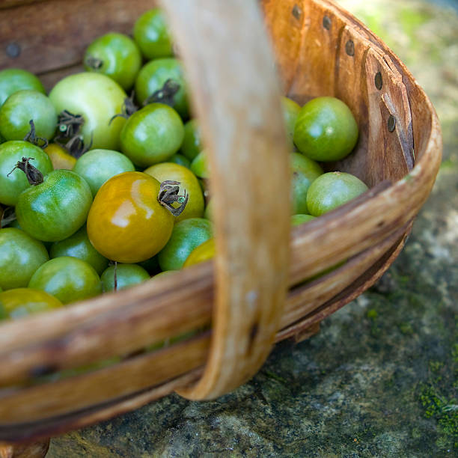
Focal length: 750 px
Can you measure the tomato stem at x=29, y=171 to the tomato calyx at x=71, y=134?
About 5.5 cm
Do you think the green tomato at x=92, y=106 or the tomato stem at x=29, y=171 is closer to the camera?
The tomato stem
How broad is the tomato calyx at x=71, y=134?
About 1.9 cm
